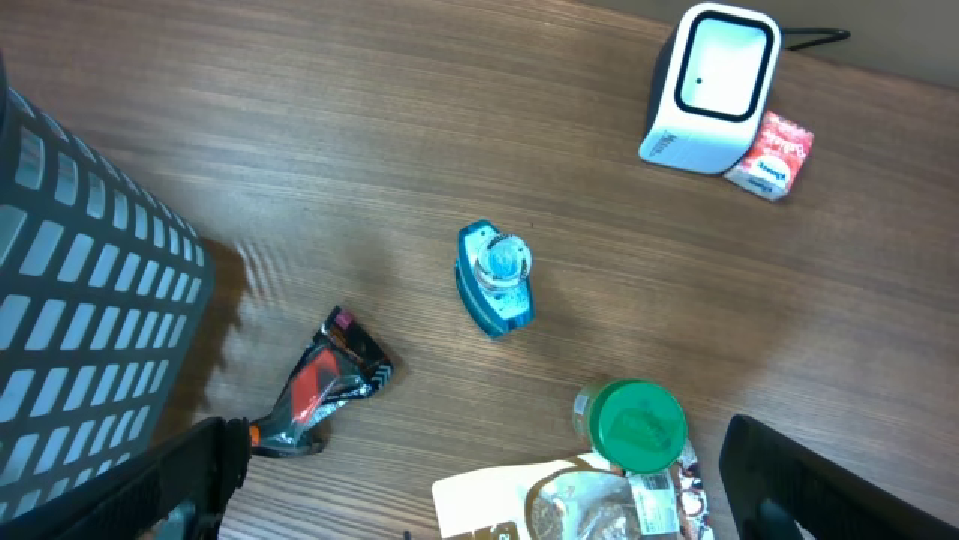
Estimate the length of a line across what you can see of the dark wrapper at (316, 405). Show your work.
Actual size ≈ 11.8 cm
Edge pixels: (280, 456), (368, 333)
Apparent size = √((368 − 280)² + (456 − 333)²) = 151 px
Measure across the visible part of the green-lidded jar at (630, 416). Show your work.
Actual size ≈ 6.5 cm
Edge pixels: (630, 380), (630, 471)
Apparent size = 471 − 380 = 91 px
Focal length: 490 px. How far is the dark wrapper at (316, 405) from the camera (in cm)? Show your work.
Depth = focal length × actual size ÷ apparent size = 490 × 11.8 ÷ 151 = 38.3 cm
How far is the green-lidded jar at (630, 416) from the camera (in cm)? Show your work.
Depth = focal length × actual size ÷ apparent size = 490 × 6.5 ÷ 91 = 35.0 cm
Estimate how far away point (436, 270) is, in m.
0.45
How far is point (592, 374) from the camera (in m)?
0.44
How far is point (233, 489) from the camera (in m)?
0.10
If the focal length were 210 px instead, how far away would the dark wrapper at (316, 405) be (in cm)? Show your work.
Depth = focal length × actual size ÷ apparent size = 210 × 11.8 ÷ 151 = 16.4 cm
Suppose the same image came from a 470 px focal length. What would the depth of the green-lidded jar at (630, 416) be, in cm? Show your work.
Depth = focal length × actual size ÷ apparent size = 470 × 6.5 ÷ 91 = 33.6 cm
